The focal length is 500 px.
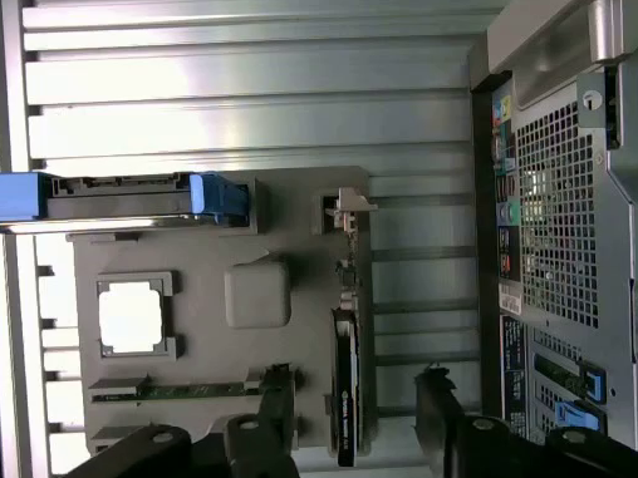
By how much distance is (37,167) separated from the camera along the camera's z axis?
14.64 inches

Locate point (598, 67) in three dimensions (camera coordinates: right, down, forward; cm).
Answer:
(12.5, -7.7, 21.8)

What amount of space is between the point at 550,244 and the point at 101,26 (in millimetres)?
345

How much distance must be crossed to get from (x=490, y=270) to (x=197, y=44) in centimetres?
27.0

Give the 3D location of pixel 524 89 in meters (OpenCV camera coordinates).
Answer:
(0.127, -0.092, 0.302)

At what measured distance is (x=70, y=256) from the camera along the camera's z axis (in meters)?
0.37

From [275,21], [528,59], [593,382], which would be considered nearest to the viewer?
[593,382]

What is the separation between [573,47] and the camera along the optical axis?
236 mm

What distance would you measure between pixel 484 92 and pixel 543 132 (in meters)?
0.08

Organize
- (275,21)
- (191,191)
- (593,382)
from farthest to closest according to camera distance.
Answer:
(275,21) → (593,382) → (191,191)

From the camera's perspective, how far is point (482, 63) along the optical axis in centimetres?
32.4

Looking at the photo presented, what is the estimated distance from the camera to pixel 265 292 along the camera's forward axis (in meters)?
0.22

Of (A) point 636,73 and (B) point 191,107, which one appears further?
(B) point 191,107

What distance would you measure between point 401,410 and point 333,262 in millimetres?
124

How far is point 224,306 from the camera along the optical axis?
0.36m

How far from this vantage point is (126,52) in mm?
367

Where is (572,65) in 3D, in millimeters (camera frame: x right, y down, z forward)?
(124, -85, 239)

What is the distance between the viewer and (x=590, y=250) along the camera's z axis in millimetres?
231

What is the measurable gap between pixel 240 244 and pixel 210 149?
0.07m

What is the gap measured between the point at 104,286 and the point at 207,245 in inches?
3.03

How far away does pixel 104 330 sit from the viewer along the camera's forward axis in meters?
0.35

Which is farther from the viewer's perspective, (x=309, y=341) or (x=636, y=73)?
(x=309, y=341)
